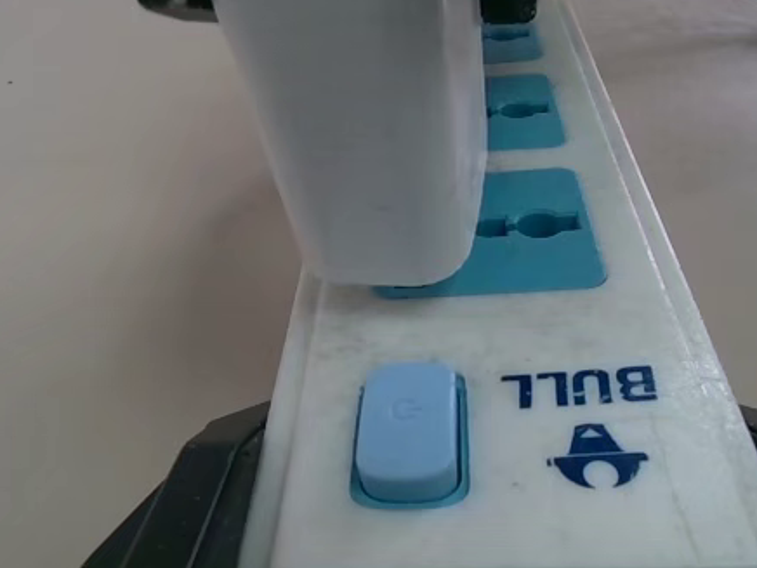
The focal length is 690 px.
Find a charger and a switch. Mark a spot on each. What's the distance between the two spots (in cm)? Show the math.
Charger: at (355, 117), depth: about 6.5 cm
Switch: at (407, 431), depth: about 7.2 cm
Gap across the image: about 3.1 cm
Depth gap = 7.2 - 6.5 = 0.7 cm
Total distance = sqrt(gap across the image^2 + depth gap^2) = sqrt(3.1^2 + 0.7^2) = 3.2 cm
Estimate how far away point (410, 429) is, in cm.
7.2
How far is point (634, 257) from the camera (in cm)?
9.4
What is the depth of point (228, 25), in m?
0.060
